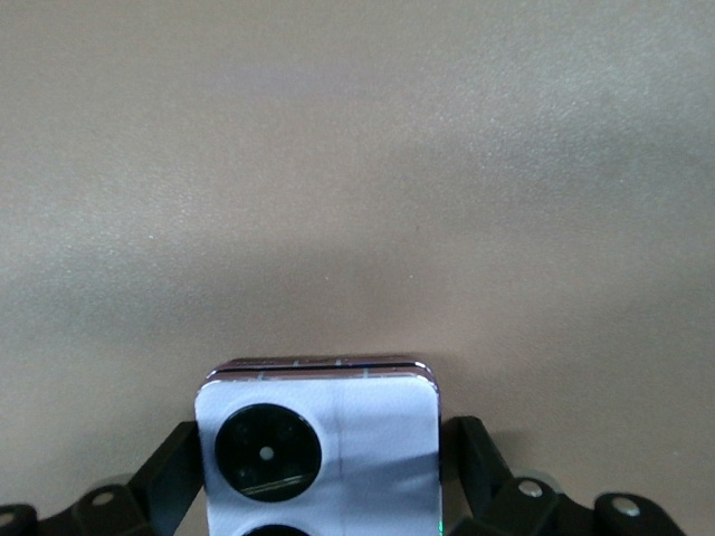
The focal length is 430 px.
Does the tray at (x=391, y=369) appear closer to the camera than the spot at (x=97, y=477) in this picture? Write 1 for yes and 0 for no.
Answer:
Not visible.
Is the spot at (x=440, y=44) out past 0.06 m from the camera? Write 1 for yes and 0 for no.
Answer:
1
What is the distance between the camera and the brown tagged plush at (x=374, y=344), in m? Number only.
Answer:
No brown tagged plush in view.
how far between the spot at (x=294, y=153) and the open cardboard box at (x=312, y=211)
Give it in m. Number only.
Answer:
No open cardboard box in view.
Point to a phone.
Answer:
(x=318, y=436)
